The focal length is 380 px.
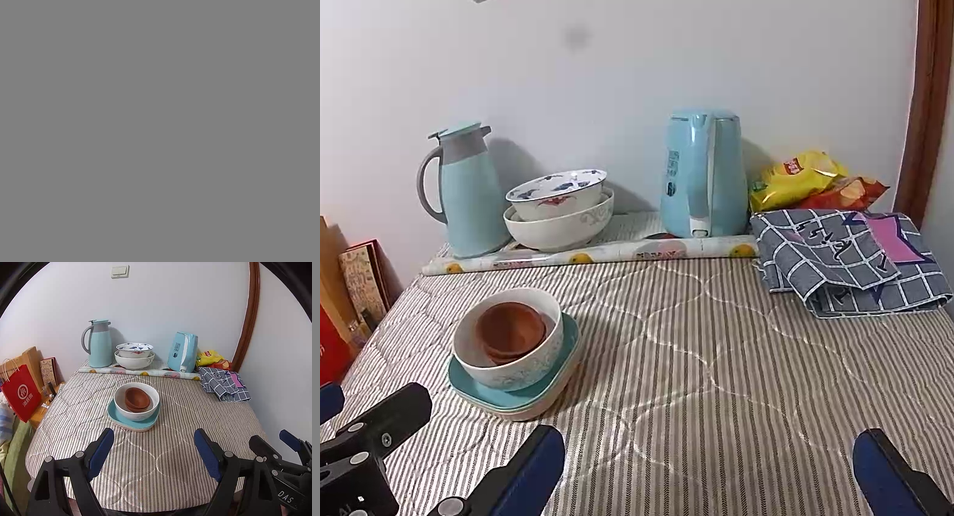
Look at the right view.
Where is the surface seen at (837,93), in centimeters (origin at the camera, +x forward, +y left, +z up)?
(58.8, -35.2, 33.0)

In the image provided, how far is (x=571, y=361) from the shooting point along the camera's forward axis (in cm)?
36.8

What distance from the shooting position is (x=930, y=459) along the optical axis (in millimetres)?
227

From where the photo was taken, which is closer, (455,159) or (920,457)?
(920,457)

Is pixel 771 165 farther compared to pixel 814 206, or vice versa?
pixel 771 165

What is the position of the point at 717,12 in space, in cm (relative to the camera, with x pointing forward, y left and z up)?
(55.4, -11.2, 44.4)

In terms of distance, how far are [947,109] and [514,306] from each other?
78.2 cm

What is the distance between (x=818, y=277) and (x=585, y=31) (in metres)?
0.575

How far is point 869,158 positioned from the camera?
63.6 cm

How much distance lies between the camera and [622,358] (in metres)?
0.405

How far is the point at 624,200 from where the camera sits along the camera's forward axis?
29.33 inches

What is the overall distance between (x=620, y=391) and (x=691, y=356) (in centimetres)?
8.7

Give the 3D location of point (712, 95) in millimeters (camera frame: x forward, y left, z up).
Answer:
(631, -122, 300)

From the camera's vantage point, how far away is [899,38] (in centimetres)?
50.4

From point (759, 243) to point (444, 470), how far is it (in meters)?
0.483

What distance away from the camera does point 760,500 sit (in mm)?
239

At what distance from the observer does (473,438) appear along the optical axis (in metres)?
0.328

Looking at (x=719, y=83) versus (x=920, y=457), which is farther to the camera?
(x=719, y=83)

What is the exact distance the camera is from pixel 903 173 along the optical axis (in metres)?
0.620

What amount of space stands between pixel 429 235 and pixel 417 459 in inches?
24.95

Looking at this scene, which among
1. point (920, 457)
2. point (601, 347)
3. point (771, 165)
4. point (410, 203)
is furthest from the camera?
point (410, 203)

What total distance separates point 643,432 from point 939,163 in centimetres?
71.0

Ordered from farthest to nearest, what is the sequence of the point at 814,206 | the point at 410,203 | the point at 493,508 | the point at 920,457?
the point at 410,203
the point at 814,206
the point at 920,457
the point at 493,508
